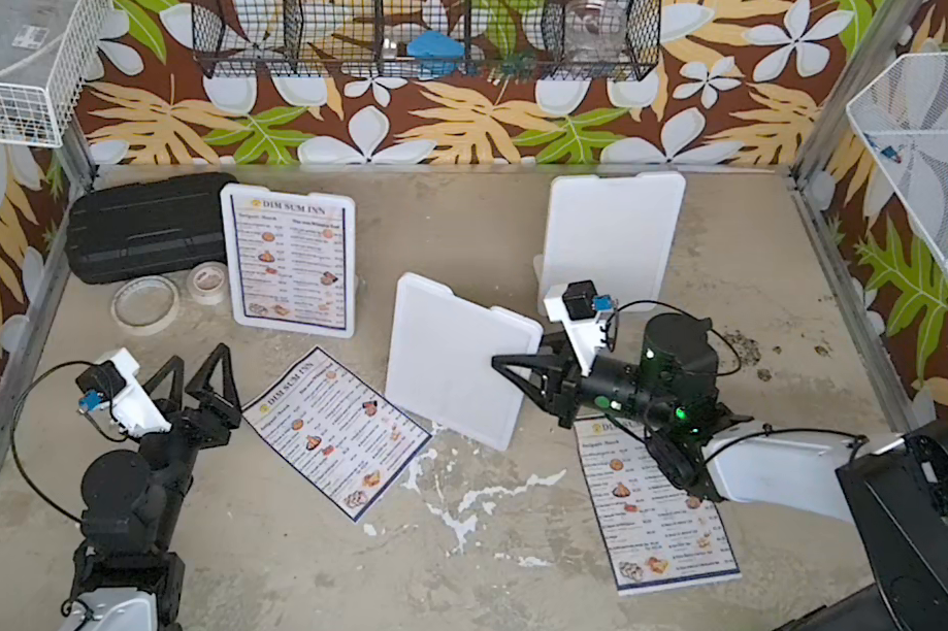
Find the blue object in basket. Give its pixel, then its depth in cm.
(435, 53), 95.8 cm
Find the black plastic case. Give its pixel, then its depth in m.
(119, 231), 1.068 m
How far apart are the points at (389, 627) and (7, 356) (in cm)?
64.8
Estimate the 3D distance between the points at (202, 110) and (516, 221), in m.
0.522
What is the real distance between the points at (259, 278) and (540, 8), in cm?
51.6
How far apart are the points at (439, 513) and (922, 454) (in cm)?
51.0
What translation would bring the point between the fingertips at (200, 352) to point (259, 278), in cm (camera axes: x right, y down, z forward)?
3.1, -7.2, 16.8
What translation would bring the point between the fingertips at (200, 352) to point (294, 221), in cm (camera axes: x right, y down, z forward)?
8.6, -14.6, 10.8
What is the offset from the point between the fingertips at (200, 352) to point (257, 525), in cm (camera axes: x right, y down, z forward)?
5.0, 21.0, 5.8
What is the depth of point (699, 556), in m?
0.852
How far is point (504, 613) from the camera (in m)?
0.818
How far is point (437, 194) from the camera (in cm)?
119.2
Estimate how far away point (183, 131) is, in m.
1.215
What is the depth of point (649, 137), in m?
1.230
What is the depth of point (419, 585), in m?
0.836
